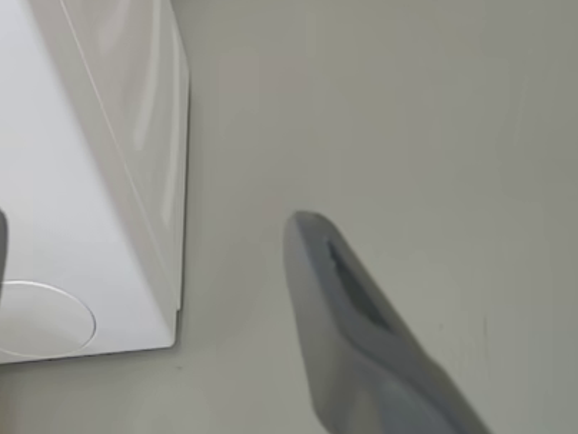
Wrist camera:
Query: How much farther than the point at (138, 282) is the point at (445, 105) from the camera?
(A) 1.127 metres (B) 0.234 metres (C) 0.513 metres
Result: B
Query: How much farther than the point at (125, 325) is the point at (182, 259) from the camera?
(A) 0.222 metres (B) 0.457 metres (C) 0.108 metres
Result: C
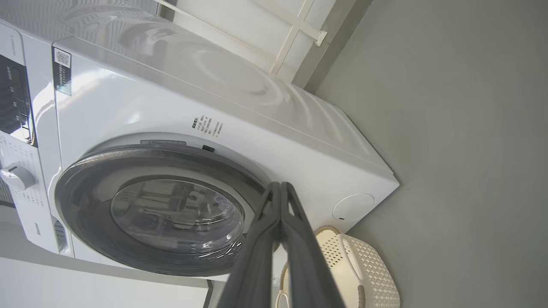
Query: How much farther than the point at (458, 284) is the point at (436, 142) from the camera?
(A) 0.353 metres (B) 0.110 metres (C) 0.197 metres (D) 0.061 metres
Result: B
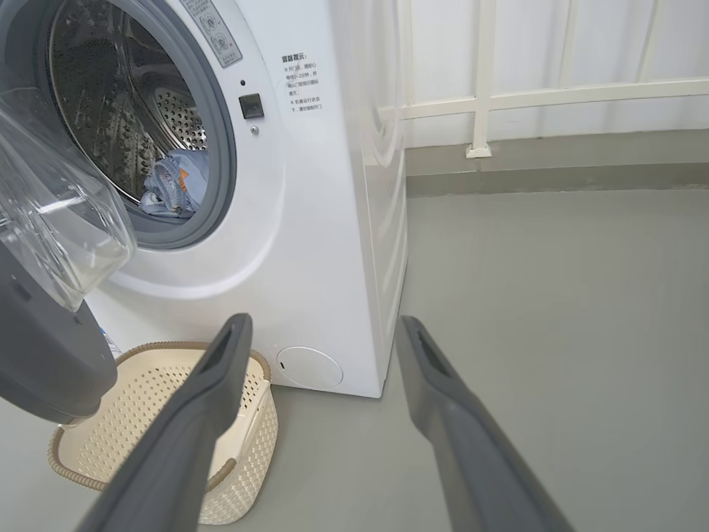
Query: How much farther than the point at (255, 495) is the point at (281, 411) from the camera?
(A) 0.124 metres (B) 0.064 metres
Result: A
